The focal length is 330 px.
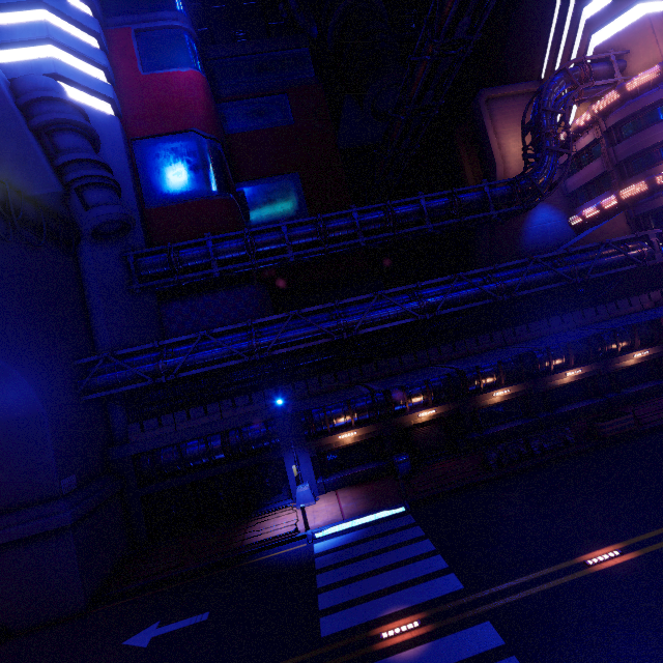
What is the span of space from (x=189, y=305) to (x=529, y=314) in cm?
2347

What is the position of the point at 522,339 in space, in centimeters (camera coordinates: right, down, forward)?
(1226, 50, 2127)

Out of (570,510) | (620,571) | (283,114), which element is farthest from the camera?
(283,114)

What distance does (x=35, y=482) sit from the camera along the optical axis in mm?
14414

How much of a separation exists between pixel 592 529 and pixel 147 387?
2118 cm

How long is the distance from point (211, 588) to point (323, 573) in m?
4.70

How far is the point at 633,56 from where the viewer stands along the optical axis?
1040 inches

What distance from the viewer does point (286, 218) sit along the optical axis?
108ft

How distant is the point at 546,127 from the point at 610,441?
2290 centimetres

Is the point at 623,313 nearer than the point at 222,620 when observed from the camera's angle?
No

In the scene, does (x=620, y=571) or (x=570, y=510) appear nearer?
(x=620, y=571)

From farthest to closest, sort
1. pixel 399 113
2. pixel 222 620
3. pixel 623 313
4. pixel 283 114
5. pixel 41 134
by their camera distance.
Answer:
pixel 283 114 → pixel 399 113 → pixel 623 313 → pixel 41 134 → pixel 222 620

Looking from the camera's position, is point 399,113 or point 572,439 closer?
point 572,439

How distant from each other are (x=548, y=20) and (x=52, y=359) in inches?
1894

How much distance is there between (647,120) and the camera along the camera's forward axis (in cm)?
2589

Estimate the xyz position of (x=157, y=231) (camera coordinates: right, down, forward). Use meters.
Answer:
(-12.39, -7.14, 23.67)

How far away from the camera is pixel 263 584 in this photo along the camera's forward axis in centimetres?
1273

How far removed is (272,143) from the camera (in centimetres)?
3325

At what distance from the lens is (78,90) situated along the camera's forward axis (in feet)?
72.4

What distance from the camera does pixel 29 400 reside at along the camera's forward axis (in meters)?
14.4

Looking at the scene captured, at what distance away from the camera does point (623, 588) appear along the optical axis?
890cm

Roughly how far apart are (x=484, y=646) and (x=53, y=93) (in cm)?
2820

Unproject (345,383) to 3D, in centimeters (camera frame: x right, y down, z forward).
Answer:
(84, 314, 1989)
